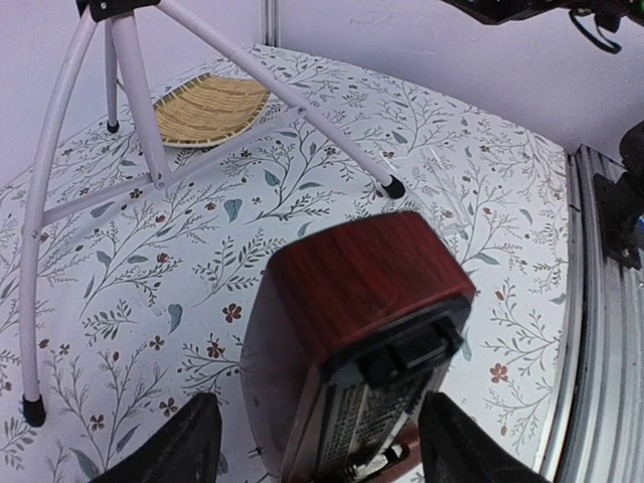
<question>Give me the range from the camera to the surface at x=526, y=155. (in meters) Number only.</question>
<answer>0.462</answer>
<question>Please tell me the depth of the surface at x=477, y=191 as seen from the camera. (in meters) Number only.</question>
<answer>0.390</answer>
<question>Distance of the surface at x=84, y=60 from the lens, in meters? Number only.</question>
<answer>0.395</answer>
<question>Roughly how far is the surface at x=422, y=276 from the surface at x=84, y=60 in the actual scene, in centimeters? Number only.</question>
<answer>57.8</answer>
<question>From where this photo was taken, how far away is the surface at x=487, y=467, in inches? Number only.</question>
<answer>2.1</answer>
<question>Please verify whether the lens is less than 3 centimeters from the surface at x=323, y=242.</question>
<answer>no</answer>
